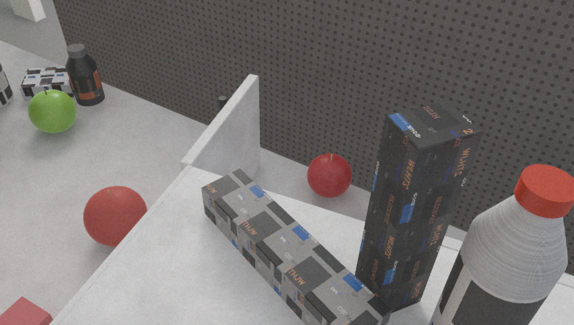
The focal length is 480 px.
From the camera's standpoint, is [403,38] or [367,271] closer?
[367,271]

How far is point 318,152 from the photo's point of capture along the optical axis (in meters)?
1.12

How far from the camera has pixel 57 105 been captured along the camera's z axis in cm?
79.1

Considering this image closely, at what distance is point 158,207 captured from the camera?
18.99 inches

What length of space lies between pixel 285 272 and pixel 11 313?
0.34 meters

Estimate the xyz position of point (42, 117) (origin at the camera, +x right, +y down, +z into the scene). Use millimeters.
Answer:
(-398, -73, 785)

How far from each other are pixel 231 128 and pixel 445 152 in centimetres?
37.7

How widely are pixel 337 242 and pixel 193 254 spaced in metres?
0.13

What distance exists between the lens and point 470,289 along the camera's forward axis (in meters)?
0.31

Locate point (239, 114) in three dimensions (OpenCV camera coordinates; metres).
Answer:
(-0.062, -0.064, 0.637)

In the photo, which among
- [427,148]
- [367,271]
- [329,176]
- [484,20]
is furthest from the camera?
[484,20]

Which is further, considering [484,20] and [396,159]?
[484,20]

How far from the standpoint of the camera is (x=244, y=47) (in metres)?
1.05

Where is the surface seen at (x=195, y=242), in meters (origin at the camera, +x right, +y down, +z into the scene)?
(-0.085, 0.075, 0.451)

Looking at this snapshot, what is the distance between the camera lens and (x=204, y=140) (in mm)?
562

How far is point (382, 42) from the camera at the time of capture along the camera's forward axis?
873mm

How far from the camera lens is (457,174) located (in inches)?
11.98

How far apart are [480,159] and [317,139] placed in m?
0.35

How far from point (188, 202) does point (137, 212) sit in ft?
0.55

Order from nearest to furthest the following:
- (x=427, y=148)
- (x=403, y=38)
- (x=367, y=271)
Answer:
(x=427, y=148) → (x=367, y=271) → (x=403, y=38)

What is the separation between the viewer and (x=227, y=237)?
45.4 centimetres

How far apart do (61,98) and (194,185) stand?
0.42m
